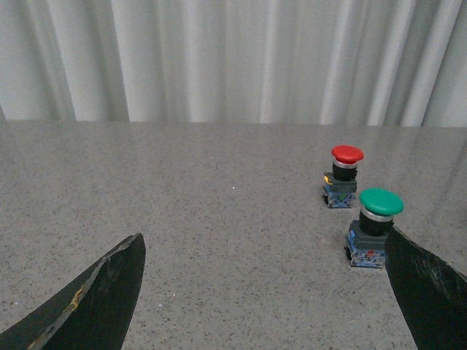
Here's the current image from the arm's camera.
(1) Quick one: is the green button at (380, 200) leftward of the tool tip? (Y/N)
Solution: N
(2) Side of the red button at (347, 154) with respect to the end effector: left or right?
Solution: From what I can see, right.
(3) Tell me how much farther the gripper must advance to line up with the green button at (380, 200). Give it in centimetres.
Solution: Estimated 13.6 centimetres.
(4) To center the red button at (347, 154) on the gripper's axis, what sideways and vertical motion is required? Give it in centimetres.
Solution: The alignment correction needed for the red button at (347, 154) in the end effector's frame is 12.7 centimetres to the right and 8.1 centimetres down.
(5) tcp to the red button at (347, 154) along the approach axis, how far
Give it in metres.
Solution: About 0.235 metres, forward only.
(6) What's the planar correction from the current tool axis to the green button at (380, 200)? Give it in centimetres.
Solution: Go 12.2 centimetres to the right and 7.9 centimetres down.
